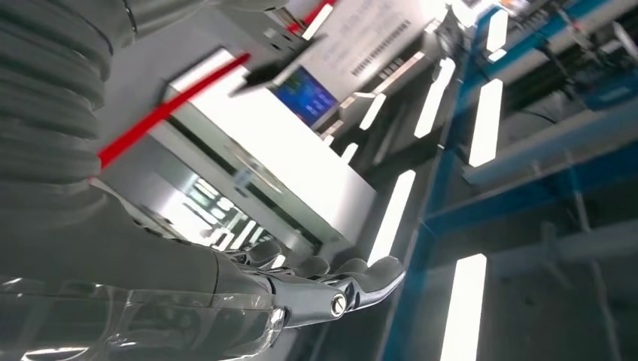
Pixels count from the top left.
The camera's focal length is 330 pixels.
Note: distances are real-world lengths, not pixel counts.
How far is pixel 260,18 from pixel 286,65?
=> I'd say 0.219 metres.
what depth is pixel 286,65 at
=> It's about 1.218 metres away.
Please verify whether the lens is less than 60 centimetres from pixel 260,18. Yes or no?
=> No.
